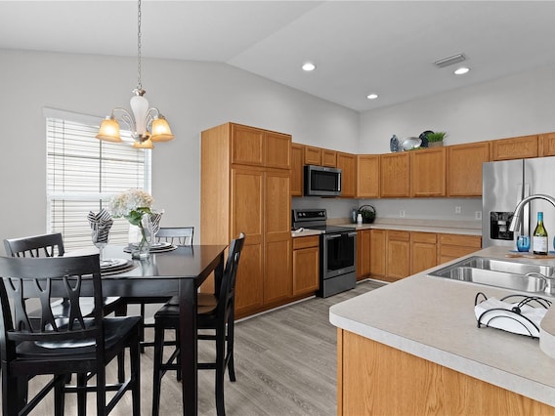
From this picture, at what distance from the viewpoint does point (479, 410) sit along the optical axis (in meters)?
0.72

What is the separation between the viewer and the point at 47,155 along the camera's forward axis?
111 inches

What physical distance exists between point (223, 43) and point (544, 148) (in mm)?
3864

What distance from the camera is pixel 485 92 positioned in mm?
4363

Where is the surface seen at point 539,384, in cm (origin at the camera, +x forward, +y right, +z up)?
(60, 52, -35)

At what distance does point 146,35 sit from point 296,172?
7.78 ft

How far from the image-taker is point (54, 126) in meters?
2.86

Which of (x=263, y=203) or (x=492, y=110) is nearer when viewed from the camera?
(x=263, y=203)

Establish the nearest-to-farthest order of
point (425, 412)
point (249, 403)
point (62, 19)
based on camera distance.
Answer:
point (425, 412)
point (249, 403)
point (62, 19)

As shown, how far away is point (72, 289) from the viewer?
1.41 meters

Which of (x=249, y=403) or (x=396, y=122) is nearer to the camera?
(x=249, y=403)

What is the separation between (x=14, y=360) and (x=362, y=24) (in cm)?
350

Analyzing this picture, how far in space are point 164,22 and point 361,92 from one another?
3.12 metres

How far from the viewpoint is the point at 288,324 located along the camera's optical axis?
3292mm

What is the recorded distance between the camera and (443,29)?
9.81ft

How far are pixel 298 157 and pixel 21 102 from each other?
3.02 m

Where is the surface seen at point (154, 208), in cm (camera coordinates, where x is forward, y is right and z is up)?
(340, -132, -1)

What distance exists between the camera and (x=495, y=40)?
3.20 m

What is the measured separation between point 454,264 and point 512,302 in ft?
2.25

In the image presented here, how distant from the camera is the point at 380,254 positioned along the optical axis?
4871 millimetres

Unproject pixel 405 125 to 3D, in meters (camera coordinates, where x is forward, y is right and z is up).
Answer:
(5.24, 2.20, 1.41)

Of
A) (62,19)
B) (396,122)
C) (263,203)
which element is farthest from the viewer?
(396,122)
